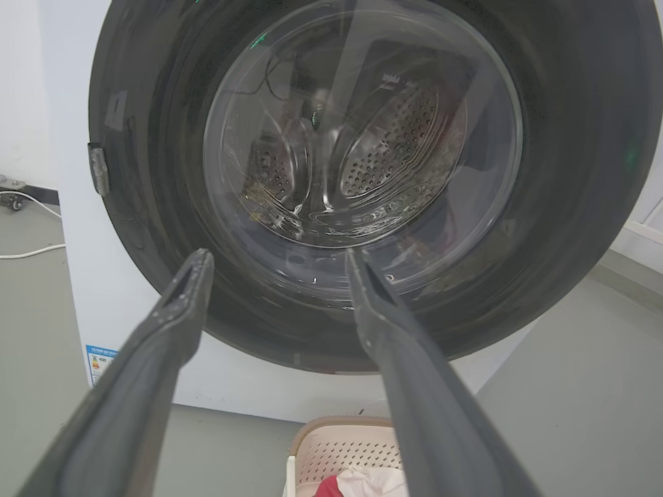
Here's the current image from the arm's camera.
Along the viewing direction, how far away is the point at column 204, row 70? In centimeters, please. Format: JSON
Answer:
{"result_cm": 28}
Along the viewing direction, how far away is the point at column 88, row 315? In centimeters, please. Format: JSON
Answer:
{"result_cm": 42}
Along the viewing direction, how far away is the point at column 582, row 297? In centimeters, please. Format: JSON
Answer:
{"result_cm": 126}
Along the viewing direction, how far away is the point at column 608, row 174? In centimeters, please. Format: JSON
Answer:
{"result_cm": 32}
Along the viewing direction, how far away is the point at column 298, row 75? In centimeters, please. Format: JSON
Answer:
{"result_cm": 33}
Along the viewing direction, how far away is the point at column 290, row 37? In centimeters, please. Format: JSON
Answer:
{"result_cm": 29}
